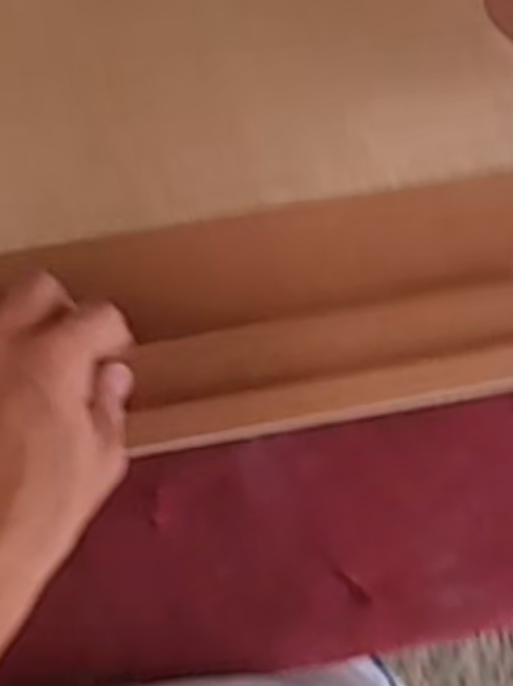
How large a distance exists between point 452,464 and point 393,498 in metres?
0.031

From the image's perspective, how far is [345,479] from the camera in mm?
511

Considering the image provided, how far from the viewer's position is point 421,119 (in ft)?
1.555

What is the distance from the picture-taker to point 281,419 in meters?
0.506

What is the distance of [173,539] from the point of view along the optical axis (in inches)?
19.71

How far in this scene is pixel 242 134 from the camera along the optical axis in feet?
1.533

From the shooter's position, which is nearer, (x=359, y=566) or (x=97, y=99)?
(x=97, y=99)

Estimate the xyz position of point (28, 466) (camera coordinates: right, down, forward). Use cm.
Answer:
(-7.6, 4.1, 37.2)

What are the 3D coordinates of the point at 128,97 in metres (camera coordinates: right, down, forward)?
(-0.053, -0.100, 0.462)

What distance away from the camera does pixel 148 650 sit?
502 mm

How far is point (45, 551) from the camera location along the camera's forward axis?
1.237 ft

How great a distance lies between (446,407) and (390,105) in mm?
137

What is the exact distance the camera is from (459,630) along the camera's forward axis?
510 millimetres

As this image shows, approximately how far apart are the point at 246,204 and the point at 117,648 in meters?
0.203

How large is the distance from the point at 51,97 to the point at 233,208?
0.286ft

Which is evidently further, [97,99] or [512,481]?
[512,481]

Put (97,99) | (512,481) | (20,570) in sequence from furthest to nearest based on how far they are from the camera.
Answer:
1. (512,481)
2. (97,99)
3. (20,570)

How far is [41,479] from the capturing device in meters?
0.374

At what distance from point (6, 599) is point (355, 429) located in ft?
0.643

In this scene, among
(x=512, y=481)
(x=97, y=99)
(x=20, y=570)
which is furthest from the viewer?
(x=512, y=481)

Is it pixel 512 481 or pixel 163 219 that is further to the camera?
pixel 512 481

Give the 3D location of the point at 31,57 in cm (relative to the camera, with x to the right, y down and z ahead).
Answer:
(-9.2, -11.7, 46.2)

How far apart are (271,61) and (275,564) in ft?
0.724
